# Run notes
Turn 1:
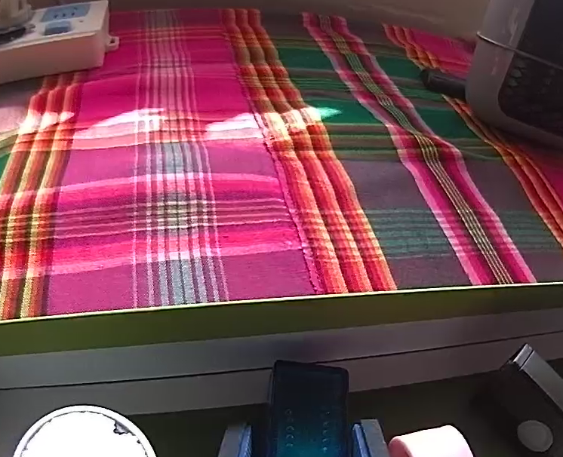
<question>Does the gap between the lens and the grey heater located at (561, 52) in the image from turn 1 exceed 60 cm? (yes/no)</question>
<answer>No.</answer>
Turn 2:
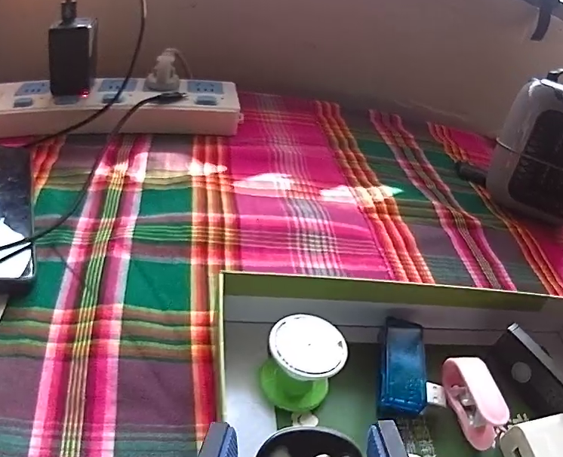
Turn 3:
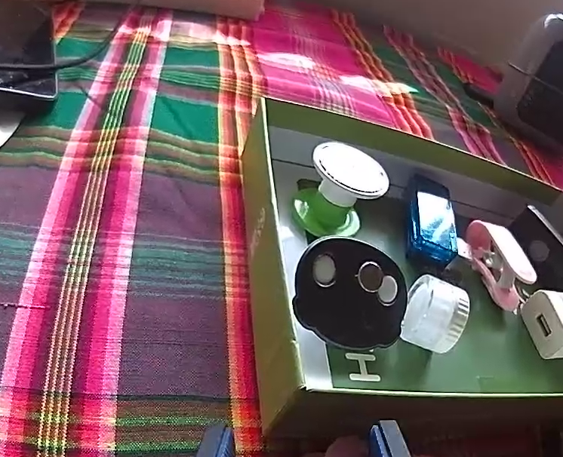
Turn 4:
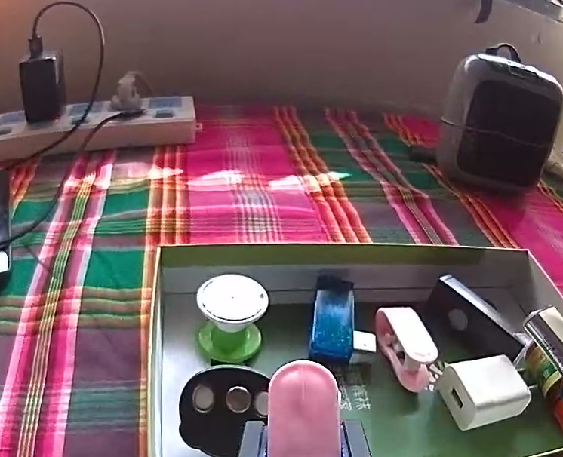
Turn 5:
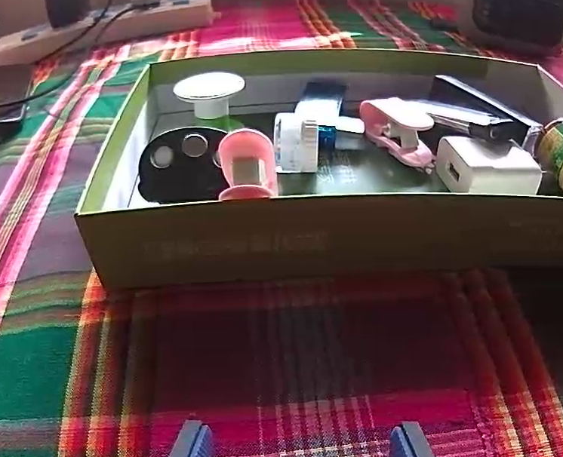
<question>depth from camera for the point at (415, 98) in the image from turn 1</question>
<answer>30.5 cm.</answer>
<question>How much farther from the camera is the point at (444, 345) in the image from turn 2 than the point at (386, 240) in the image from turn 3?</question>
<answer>3.4 cm.</answer>
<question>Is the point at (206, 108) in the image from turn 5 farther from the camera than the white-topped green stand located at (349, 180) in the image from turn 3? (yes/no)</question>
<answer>Yes.</answer>
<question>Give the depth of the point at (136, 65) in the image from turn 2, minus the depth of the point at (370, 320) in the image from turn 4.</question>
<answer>24.3 cm.</answer>
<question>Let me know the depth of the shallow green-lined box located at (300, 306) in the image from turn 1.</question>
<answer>12.1 cm.</answer>
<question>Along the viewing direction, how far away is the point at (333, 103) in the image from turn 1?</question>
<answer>27.3 cm.</answer>
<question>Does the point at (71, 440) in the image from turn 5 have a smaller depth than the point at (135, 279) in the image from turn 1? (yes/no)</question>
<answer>Yes.</answer>
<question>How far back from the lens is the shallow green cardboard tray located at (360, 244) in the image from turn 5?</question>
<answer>15.6 cm.</answer>
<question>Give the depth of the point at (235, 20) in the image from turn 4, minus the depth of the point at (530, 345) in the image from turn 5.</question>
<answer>38.8 cm.</answer>
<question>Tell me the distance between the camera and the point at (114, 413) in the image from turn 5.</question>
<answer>12.8 cm.</answer>
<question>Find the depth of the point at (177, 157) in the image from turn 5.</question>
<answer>19.3 cm.</answer>
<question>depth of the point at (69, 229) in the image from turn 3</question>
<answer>17.2 cm.</answer>
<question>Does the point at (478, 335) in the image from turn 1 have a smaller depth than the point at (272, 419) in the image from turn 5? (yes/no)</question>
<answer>No.</answer>
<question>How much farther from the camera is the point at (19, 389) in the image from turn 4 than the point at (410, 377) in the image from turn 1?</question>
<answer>5.6 cm.</answer>
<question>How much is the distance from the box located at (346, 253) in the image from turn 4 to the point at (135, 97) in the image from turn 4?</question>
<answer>30.8 cm.</answer>
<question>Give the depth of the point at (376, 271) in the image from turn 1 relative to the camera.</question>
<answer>18.2 cm.</answer>
